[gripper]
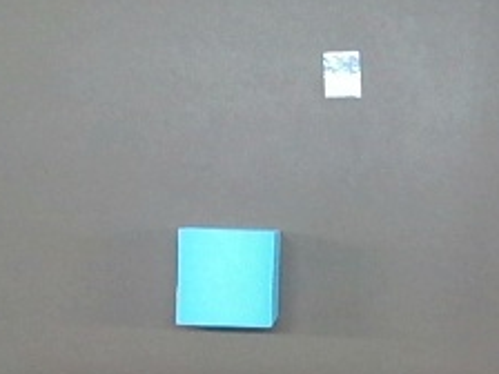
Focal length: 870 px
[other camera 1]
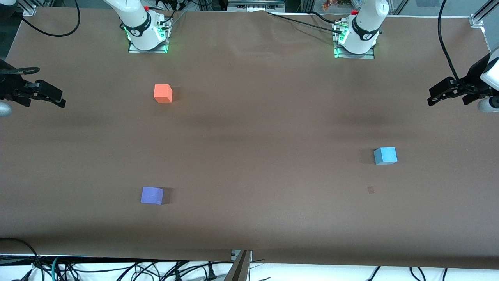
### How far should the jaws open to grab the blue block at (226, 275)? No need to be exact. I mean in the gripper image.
6 centimetres

